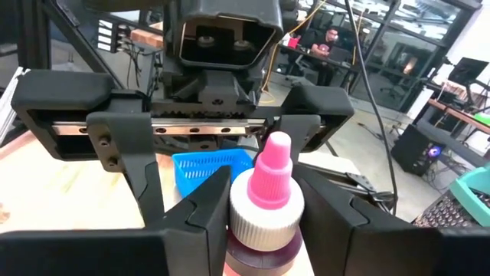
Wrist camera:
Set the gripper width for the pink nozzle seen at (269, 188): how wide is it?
12 millimeters
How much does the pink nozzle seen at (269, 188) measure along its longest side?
25 millimeters
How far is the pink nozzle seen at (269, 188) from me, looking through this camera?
80 millimeters
